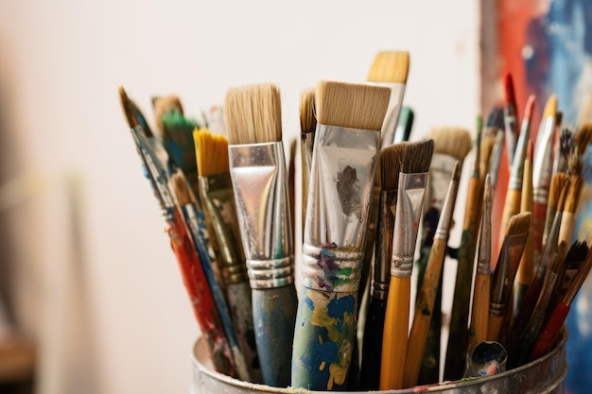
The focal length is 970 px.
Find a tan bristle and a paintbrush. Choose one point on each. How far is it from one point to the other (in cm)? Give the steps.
Tan bristle: at (351, 105), depth ≈ 35.0 cm
Paintbrush: at (337, 229), depth ≈ 35.4 cm
Difference across the image ≈ 4.5 cm
Depth difference = 35.4 − 35.0 = 0.4 cm
Total distance = √(difference across the image² + depth difference²) = √(4.5² + 0.4²) = 4.5 cm
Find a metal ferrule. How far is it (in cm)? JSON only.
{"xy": [339, 207], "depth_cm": 35.5}
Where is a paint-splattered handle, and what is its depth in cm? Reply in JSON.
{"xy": [323, 339], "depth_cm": 35.4}
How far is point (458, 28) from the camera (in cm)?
47.2
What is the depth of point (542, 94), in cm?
45.2
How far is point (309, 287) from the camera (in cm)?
35.4
